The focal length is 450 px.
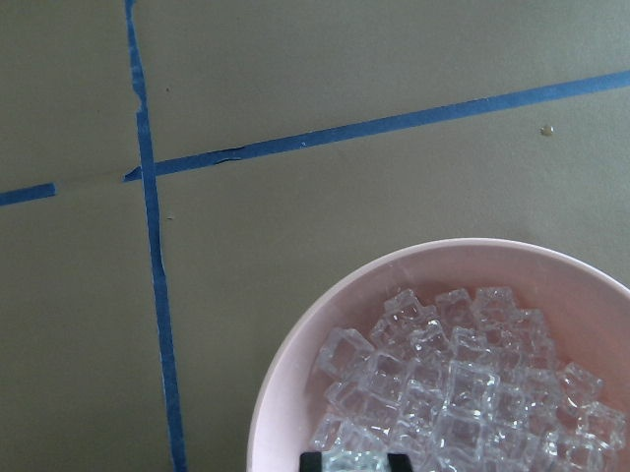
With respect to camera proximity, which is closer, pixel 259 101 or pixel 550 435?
pixel 550 435

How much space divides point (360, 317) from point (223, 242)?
0.375 feet

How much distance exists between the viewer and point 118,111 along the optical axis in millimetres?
338

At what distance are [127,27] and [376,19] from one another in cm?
18.8

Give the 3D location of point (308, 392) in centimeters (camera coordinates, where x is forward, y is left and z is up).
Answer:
(25.9, 0.4, -9.0)

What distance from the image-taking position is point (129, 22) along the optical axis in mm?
347

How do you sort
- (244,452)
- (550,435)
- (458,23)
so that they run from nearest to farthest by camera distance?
1. (550,435)
2. (244,452)
3. (458,23)

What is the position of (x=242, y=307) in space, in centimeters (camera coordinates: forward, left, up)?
(31.1, 5.0, -5.0)

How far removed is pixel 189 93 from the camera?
334mm

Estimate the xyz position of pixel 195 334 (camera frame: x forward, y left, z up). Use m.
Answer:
(0.312, 0.083, -0.069)

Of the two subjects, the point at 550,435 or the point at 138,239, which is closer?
the point at 550,435

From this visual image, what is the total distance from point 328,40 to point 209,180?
0.132 m

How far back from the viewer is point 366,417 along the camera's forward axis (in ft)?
0.831

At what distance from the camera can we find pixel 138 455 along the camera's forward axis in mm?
306

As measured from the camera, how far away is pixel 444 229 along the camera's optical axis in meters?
0.304

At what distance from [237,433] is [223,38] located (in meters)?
0.280

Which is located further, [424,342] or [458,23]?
[458,23]

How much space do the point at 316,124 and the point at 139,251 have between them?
0.508 feet

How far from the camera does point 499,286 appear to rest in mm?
248

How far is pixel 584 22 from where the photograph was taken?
1.022 feet

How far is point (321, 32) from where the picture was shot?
1.082ft

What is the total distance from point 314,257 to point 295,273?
0.67 inches

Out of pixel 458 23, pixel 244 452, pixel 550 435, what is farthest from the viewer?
pixel 458 23
